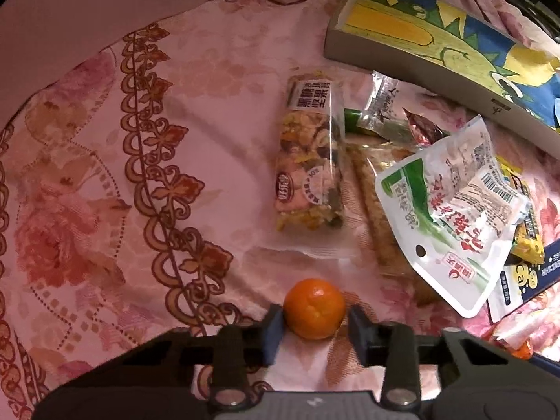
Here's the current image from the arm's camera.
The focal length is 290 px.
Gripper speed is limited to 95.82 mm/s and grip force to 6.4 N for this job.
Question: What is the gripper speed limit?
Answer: The gripper speed limit is 95.82 mm/s.

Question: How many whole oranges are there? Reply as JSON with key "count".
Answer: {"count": 1}

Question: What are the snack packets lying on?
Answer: The snack packets are lying on a pink floral cloth.

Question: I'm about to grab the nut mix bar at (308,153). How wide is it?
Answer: About 38 mm

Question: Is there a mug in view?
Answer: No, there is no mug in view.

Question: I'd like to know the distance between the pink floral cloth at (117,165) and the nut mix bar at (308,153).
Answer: About 135 mm

